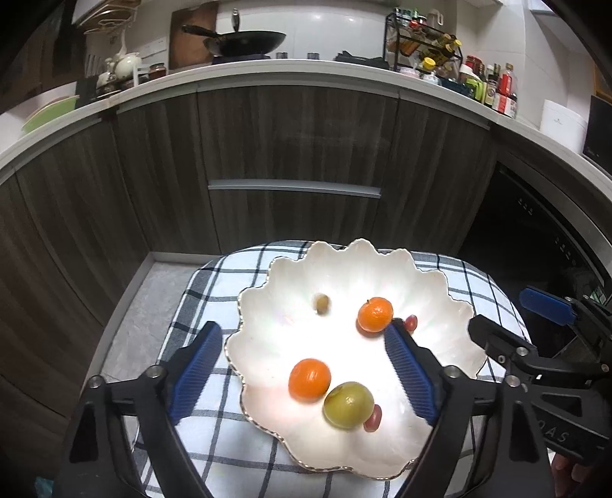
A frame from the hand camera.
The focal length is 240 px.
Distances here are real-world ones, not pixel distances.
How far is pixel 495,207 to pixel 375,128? 0.489 meters
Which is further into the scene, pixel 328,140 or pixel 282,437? pixel 328,140
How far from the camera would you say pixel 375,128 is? 0.586 meters
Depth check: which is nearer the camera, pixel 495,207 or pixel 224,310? pixel 224,310
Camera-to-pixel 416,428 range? 0.180 meters
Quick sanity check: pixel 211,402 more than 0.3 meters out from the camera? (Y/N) N
